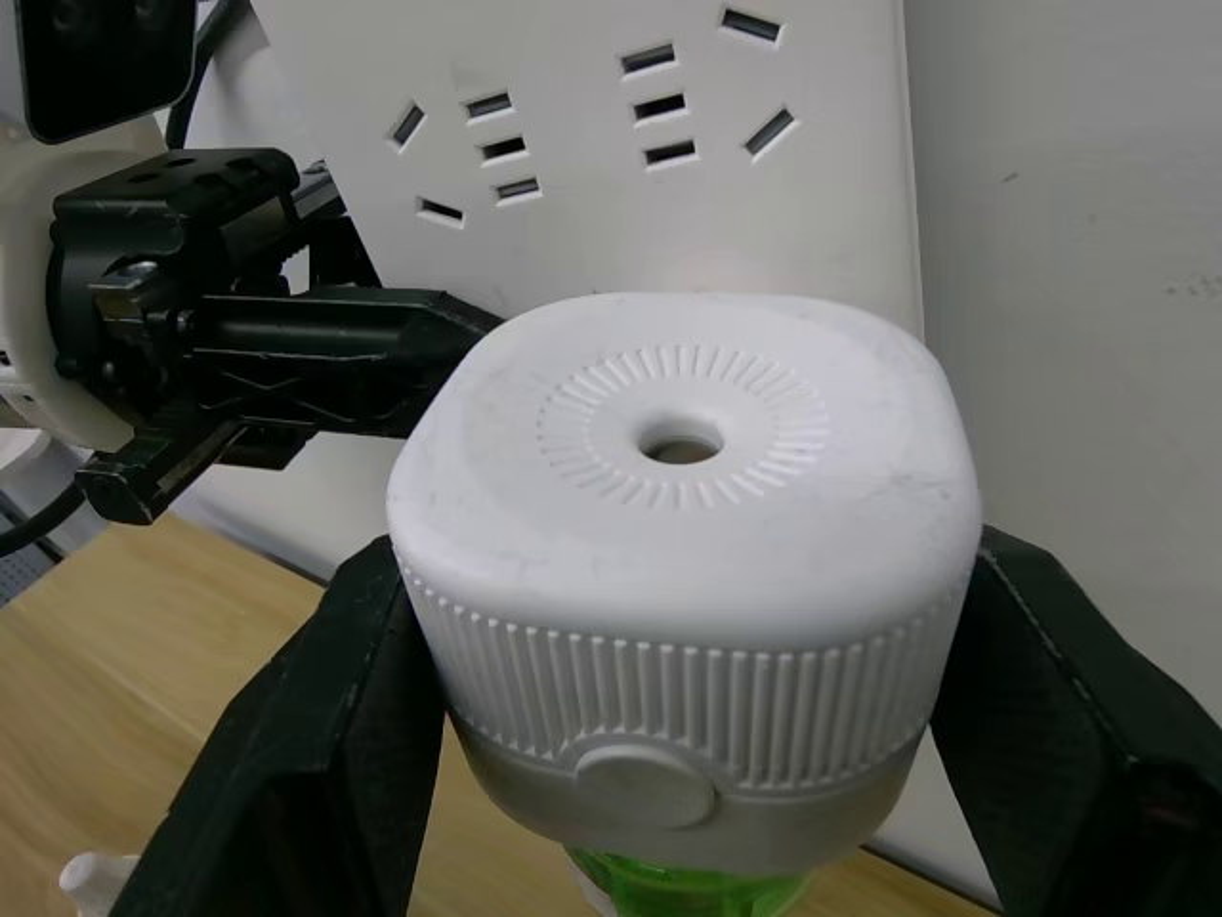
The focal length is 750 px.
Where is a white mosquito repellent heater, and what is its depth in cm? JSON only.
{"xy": [680, 516], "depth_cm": 6.6}
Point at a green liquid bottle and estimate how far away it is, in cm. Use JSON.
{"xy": [669, 887], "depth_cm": 8.7}
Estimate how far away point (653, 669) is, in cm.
6.1
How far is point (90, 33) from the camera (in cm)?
12.4
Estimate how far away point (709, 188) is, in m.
0.105
